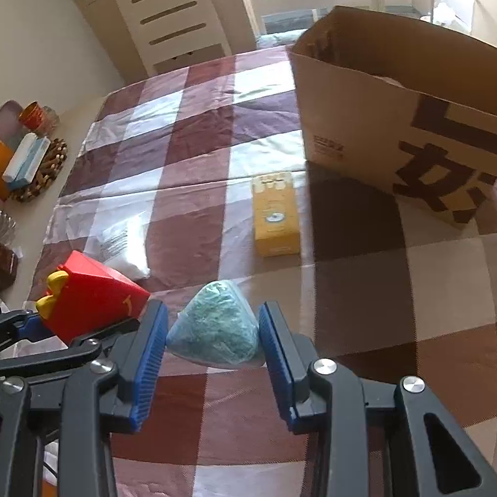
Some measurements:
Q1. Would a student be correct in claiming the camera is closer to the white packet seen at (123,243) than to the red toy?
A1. no

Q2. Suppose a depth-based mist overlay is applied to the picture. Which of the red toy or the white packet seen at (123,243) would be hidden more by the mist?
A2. the white packet

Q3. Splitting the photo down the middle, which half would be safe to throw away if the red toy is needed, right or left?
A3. right

